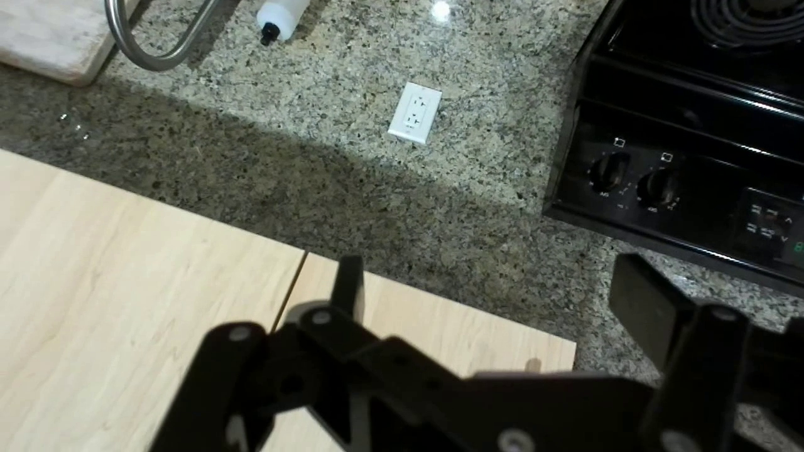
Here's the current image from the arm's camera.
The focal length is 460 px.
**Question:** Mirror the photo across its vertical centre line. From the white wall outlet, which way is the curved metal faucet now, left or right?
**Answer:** Right.

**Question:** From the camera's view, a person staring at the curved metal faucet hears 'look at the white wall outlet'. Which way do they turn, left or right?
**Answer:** Right.

